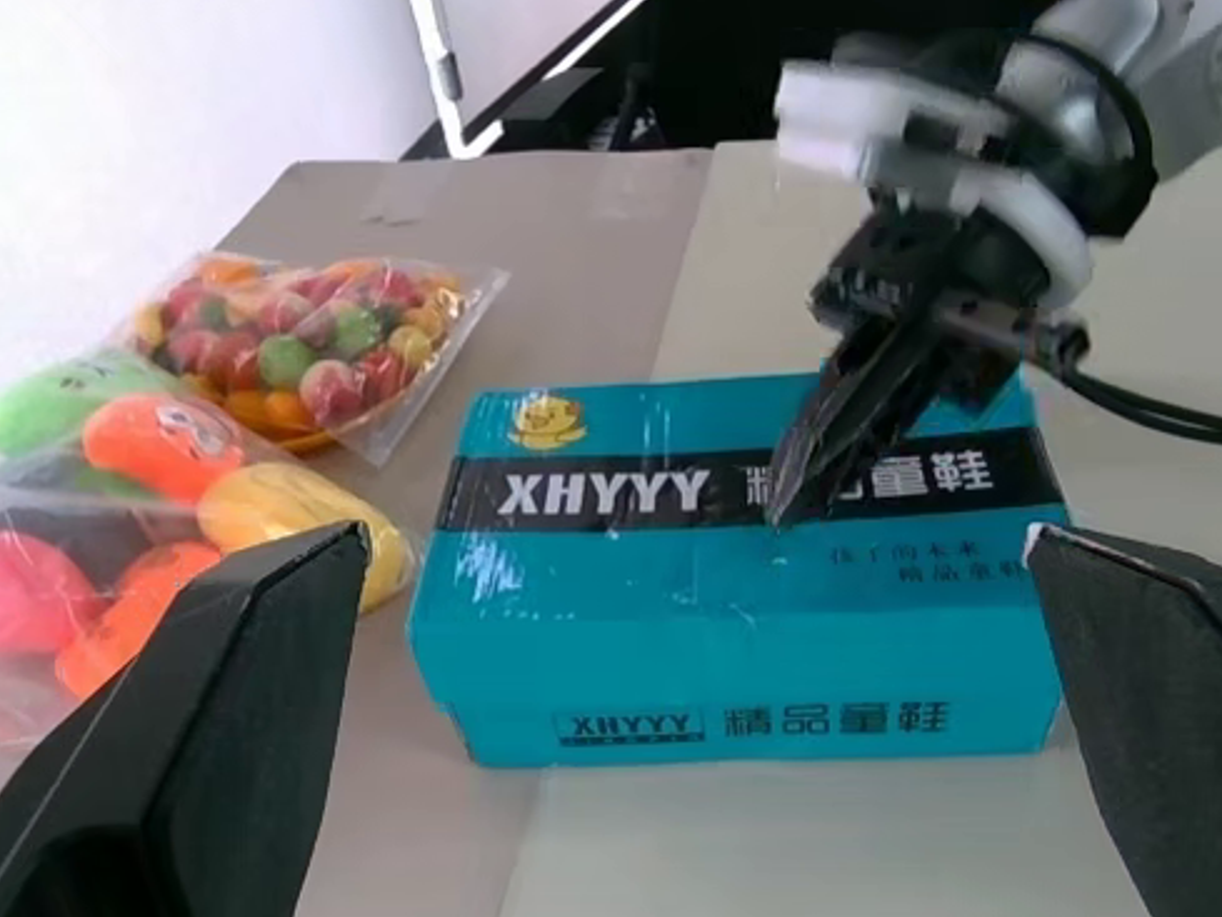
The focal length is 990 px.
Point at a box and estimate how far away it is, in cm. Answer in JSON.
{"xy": [615, 613], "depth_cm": 29.8}
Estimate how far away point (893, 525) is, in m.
0.31
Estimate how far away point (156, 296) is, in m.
0.59
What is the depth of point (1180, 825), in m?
0.08
